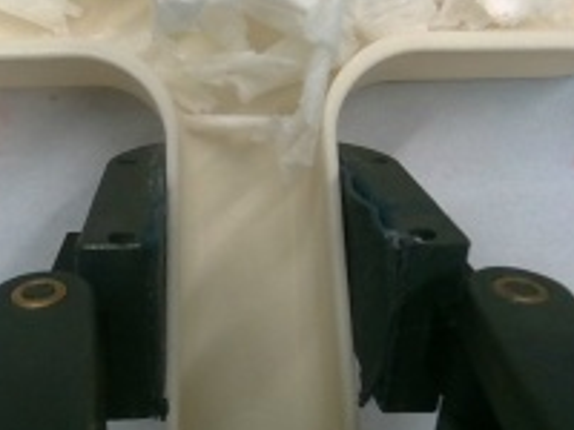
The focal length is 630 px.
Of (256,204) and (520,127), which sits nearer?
(256,204)

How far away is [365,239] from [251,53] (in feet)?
0.119

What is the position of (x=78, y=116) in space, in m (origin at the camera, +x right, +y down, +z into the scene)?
(-0.038, -0.018, 0.111)

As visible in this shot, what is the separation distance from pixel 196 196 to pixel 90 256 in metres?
0.036

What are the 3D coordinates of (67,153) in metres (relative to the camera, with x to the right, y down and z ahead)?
(-0.040, -0.011, 0.109)

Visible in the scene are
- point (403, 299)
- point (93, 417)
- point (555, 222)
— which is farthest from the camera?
point (555, 222)

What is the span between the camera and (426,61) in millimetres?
95

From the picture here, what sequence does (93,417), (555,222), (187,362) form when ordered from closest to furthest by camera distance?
1. (93,417)
2. (187,362)
3. (555,222)

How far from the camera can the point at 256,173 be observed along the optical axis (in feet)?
0.315

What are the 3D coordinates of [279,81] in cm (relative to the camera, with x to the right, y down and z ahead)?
(-0.1, -2.0, 9.6)

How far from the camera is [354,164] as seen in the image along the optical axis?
85mm

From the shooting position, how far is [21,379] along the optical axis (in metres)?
0.045

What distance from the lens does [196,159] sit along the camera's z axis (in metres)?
0.096

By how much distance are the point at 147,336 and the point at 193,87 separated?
0.045m

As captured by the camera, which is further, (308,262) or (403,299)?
(308,262)

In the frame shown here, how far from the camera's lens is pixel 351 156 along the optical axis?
0.089m

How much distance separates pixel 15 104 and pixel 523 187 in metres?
0.093

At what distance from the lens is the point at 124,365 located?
0.065 meters

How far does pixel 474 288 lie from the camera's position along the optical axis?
0.063 meters

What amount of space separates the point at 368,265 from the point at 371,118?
4.8 cm

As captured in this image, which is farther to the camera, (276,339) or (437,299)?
(276,339)

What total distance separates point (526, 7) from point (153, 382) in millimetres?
81

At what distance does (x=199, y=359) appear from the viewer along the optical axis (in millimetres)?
89
